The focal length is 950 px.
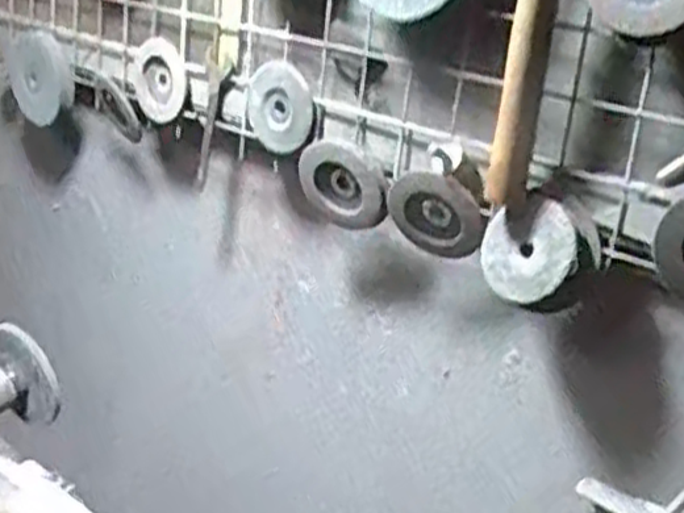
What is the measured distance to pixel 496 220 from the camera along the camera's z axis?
78.3 centimetres

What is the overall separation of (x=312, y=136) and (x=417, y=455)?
0.359 m

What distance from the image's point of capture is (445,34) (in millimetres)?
799

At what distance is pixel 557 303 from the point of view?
2.474 feet

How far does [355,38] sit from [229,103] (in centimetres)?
19.1

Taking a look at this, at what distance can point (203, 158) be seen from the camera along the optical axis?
1062mm

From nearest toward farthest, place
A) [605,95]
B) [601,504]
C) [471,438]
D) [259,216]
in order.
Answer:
[605,95], [601,504], [471,438], [259,216]

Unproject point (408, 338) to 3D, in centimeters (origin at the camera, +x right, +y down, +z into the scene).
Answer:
(6.7, 8.3, 95.6)

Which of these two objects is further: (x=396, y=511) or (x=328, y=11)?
(x=396, y=511)

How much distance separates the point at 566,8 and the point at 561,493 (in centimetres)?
42.9

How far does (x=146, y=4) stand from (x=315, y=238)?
345mm

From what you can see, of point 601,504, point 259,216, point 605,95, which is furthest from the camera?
point 259,216

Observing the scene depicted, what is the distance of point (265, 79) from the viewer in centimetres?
97.2

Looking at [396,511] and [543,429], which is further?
[396,511]

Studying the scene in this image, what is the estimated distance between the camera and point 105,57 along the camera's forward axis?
3.824ft

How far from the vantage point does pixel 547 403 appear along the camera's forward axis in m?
0.859

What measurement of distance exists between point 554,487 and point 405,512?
0.230 metres

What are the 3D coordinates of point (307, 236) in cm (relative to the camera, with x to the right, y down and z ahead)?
(-3.8, -2.2, 103.1)

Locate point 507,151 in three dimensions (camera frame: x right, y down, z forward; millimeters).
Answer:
(130, -82, 753)

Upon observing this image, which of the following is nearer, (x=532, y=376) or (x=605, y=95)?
(x=605, y=95)

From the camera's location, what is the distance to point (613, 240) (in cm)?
73.3

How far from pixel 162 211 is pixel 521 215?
611 millimetres

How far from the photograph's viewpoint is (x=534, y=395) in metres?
0.873
